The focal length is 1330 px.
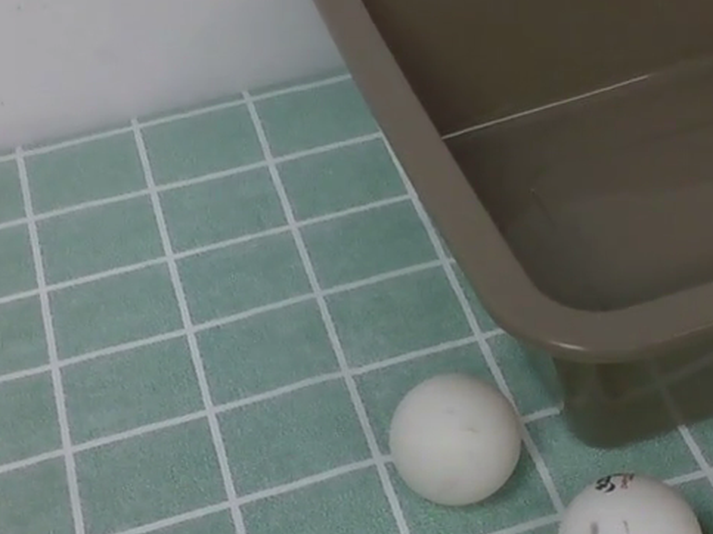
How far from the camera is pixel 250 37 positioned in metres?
0.560

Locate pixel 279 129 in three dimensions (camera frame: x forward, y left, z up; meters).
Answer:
(0.550, 0.031, 0.057)

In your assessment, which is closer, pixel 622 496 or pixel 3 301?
pixel 622 496

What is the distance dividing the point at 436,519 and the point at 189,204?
179 millimetres

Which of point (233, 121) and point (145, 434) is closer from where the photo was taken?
point (145, 434)

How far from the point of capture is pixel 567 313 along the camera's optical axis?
33.9cm

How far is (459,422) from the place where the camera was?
38.6cm

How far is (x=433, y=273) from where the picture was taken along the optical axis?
1.579 feet

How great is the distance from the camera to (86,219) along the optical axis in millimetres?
521

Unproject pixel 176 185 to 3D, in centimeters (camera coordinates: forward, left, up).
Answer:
(53.0, 7.1, 3.2)

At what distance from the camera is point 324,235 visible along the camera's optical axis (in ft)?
1.648

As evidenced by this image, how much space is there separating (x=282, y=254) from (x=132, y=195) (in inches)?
2.85

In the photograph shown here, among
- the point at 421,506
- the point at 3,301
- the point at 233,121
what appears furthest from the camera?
the point at 233,121

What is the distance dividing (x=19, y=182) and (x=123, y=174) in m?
0.042

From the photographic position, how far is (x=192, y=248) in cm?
50.4

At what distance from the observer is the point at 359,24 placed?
43.5 centimetres

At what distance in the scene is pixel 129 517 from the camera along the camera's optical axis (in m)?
0.417

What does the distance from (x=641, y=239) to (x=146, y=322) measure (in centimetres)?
18.0

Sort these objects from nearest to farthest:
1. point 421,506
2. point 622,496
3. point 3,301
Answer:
1. point 622,496
2. point 421,506
3. point 3,301

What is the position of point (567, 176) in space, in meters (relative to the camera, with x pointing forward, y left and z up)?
(0.508, -0.081, 0.035)

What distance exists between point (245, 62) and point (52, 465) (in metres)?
0.207

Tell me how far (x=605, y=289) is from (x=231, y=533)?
155 millimetres
